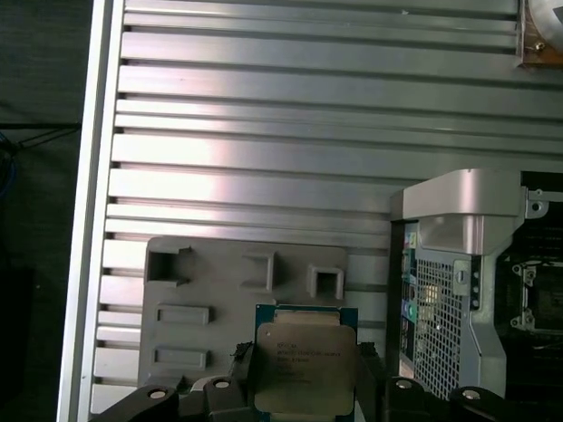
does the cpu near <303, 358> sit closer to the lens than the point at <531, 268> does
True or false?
True
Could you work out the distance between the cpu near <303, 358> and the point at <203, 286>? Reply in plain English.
Roughly 25.5 centimeters in a straight line.
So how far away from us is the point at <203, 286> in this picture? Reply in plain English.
Depth: 38.8 centimeters.
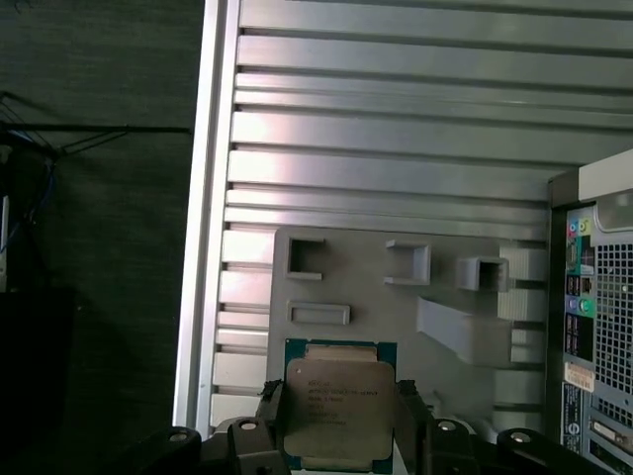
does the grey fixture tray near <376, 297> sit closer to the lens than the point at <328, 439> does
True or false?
False
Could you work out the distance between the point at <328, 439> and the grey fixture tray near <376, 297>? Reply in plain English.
Roughly 23.2 centimeters in a straight line.
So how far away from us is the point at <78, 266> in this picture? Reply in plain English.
Depth: 123.4 centimeters.
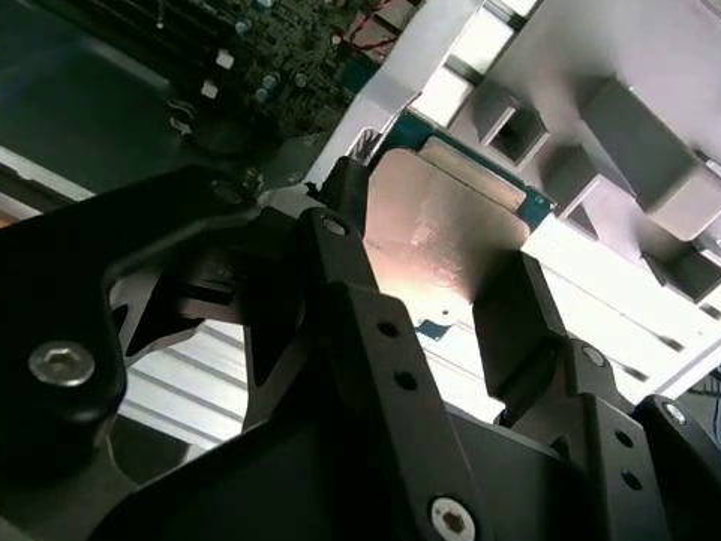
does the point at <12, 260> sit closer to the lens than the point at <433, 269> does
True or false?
True
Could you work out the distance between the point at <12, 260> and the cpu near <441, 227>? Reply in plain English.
Roughly 9.4 centimeters in a straight line.
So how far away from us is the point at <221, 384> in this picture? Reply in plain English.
Depth: 52.4 centimeters.
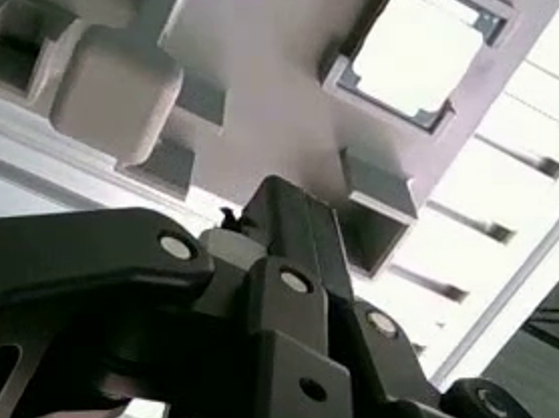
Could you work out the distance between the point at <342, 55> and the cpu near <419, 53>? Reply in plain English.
Roughly 3.1 centimeters in a straight line.
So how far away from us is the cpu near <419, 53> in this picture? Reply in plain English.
Depth: 33.6 centimeters.
